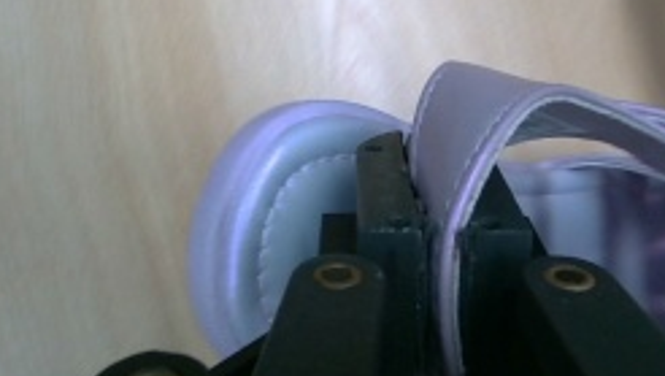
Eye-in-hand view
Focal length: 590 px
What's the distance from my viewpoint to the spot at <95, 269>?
Close to 0.181 metres.
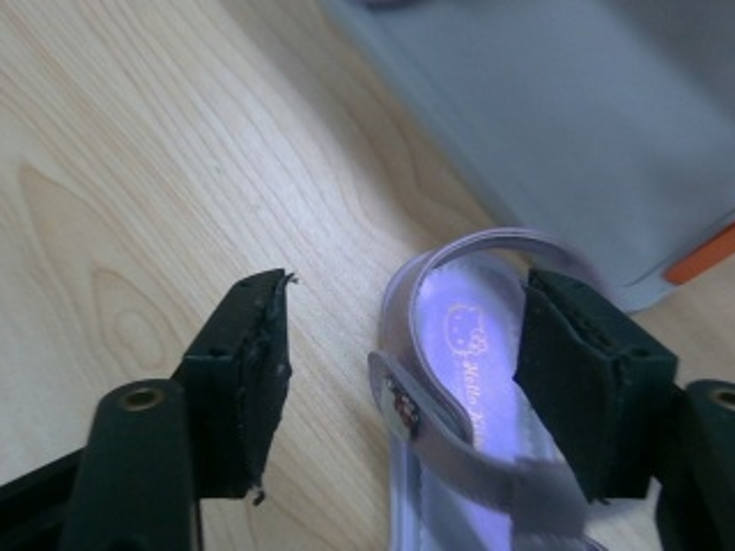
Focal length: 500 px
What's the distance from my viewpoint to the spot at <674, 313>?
Close to 0.192 metres.
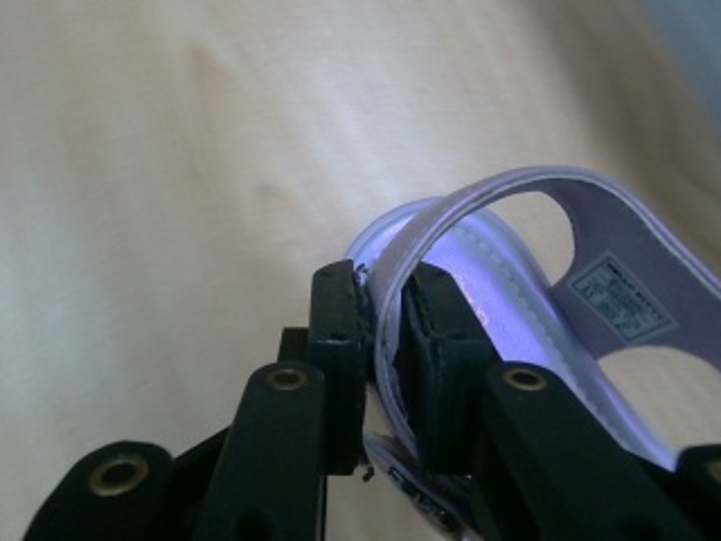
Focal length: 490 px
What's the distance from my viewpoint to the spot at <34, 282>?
Close to 0.154 metres.
